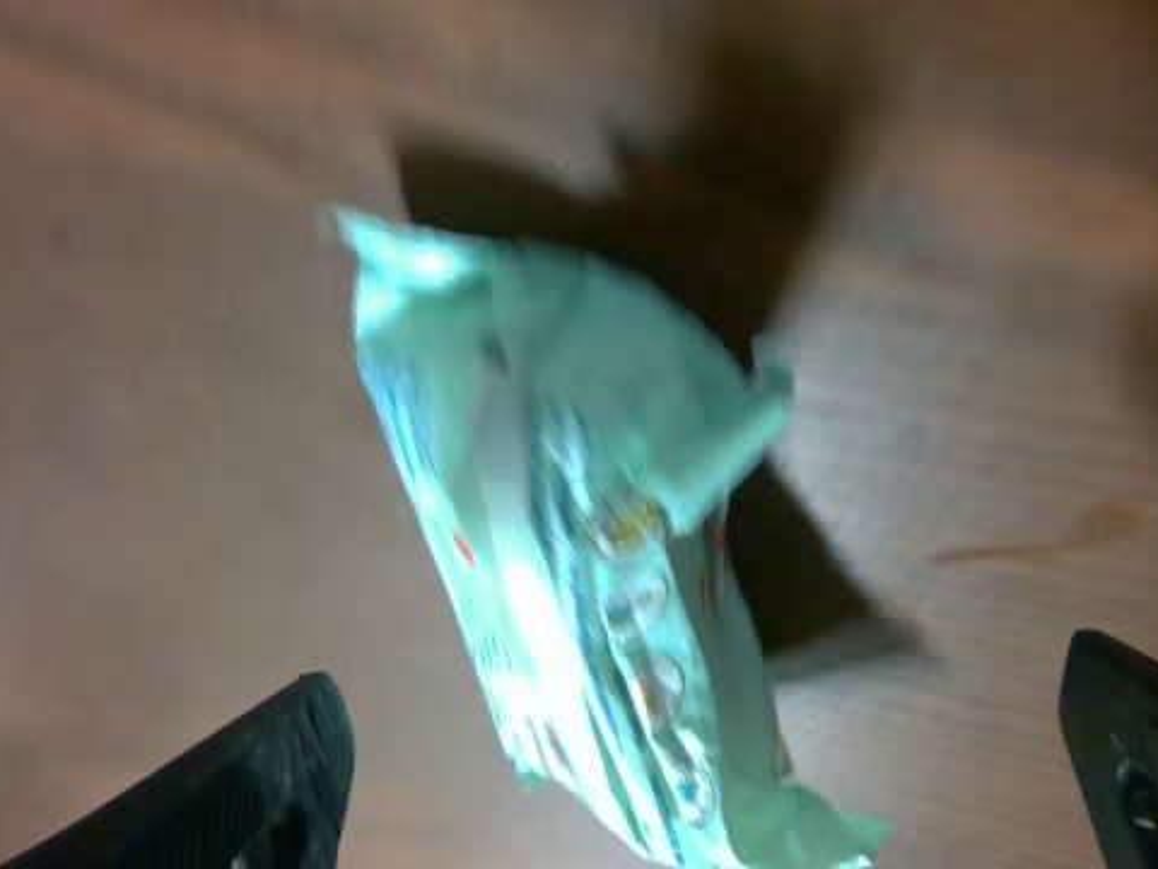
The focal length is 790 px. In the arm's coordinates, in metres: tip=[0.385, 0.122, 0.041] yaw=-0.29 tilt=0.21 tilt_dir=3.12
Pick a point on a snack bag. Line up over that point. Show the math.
Snack bag: pixel (580, 423)
Spot straight below the gripper: (703, 620)
Offset right in the image ~ -0.016 m
Offset up in the image ~ 0.030 m
Image right, in the arm's axes = (cos(yaw), sin(yaw)) = (cos(-0.29), sin(-0.29)) = (0.958, -0.286)
Image up, in the arm's axes = (-sin(yaw), cos(yaw)) = (0.286, 0.958)
Move = offset right * image right + offset up * image up = -0.016 * (0.958, -0.286) + 0.030 * (0.286, 0.958) = (-0.007, 0.033) m
Goal = tip + move = (0.385, 0.122) + (-0.007, 0.033) = (0.378, 0.155) m
Distance to move = sqrt((-0.007)**2 + 0.033**2) = 0.034 m
Lined up before moving (within 0.02 m)? 0.034 >= 0.02, so no
